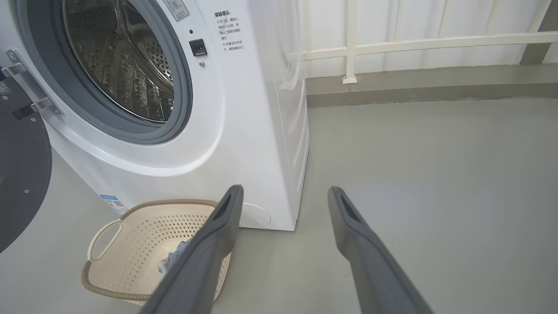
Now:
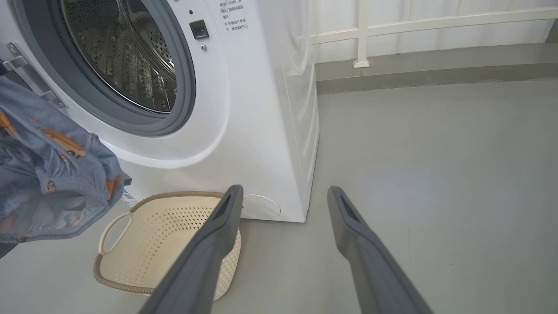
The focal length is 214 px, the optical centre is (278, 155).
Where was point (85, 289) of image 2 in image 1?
[70, 298]
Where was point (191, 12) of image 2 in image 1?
[191, 31]
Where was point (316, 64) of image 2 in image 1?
[307, 79]
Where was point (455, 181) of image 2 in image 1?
[436, 192]
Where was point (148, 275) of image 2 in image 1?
[135, 283]
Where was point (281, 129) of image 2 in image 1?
[273, 140]
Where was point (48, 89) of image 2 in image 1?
[44, 95]
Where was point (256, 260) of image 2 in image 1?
[245, 268]
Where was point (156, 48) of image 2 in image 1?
[152, 59]
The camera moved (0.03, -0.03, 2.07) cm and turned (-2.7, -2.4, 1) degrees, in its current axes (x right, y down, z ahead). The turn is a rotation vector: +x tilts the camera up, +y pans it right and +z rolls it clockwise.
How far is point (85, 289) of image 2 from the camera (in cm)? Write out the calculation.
Same point in image 1: (70, 298)
Lens distortion: too large to triangulate
Estimated depth ≈ 53.7 cm
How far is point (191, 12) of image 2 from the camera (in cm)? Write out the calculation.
Same point in image 1: (191, 31)
Lens distortion: small
Without the rotation = (191, 31) rotated by (2.7, 2.4, -1) degrees = (197, 21)
Shift in y = 21 - 12 = 9 px, too small to triangulate
Estimated depth ≈ 27.3 cm
